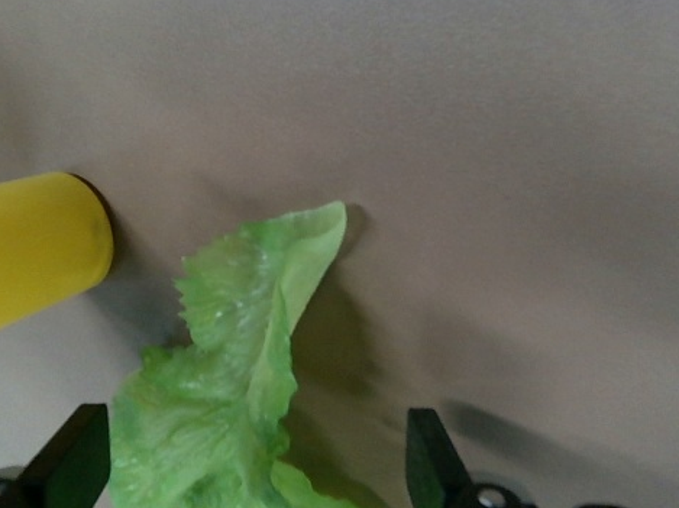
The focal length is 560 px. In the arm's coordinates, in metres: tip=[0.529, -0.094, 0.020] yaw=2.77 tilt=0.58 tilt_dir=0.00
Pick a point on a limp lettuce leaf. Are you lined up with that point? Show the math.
Limp lettuce leaf: at (200, 439)
Where the gripper would land: (262, 424)
Gap right in the picture ≈ -0.024 m
Gap up in the picture ≈ -0.015 m
Picture right, in the arm's axes = (cos(yaw), sin(yaw)) = (cos(2.77), sin(2.77)) = (-0.932, 0.363)
Picture up, in the arm's axes = (-sin(yaw), cos(yaw)) = (-0.363, -0.932)
Move = gap right × picture right + gap up × picture up = -0.024 × (-0.932, 0.363) + (-0.015) × (-0.363, -0.932) = (0.028, 0.005) m
New position = tip + move = (0.529, -0.094) + (0.028, 0.005) = (0.557, -0.089) m
Distance to move = √(0.028² + 0.005²) = 0.028 m
Lined up (within 0.02 m)? 0.028 ≥ 0.02, so no
